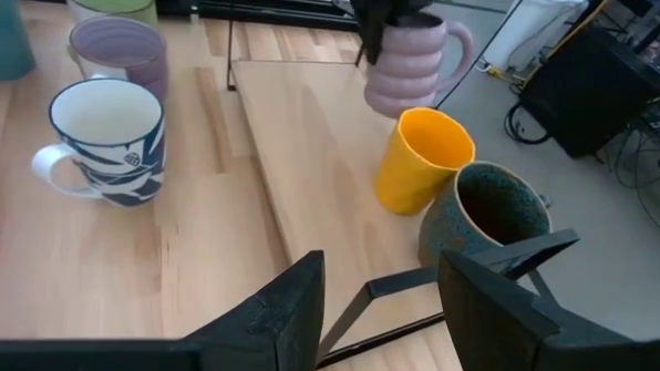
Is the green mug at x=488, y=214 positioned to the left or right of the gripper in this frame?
right

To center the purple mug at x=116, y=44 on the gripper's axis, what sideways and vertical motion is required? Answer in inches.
10.7 inches left / 3.1 inches up

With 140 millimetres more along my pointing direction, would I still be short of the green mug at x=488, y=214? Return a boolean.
true

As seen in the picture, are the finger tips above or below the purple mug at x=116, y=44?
below

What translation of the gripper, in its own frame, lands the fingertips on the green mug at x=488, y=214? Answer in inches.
5.3 inches right / 3.5 inches down / 10.0 inches forward

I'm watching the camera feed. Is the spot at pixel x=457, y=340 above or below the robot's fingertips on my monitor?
below

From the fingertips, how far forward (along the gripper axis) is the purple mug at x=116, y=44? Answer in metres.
0.332 metres

